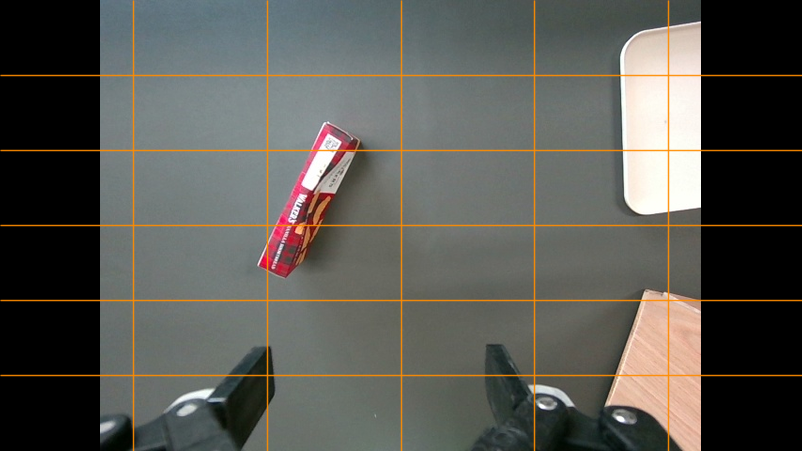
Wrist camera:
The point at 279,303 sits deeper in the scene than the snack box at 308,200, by 13.0 cm.
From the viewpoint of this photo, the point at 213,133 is 55.1 cm away.
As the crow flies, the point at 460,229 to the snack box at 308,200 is 24.2 cm.
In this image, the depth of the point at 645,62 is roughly 53.3 cm.
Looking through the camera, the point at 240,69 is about 53.3 cm away.
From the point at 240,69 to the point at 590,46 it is 51.5 cm.
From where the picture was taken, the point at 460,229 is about 57.6 cm away.
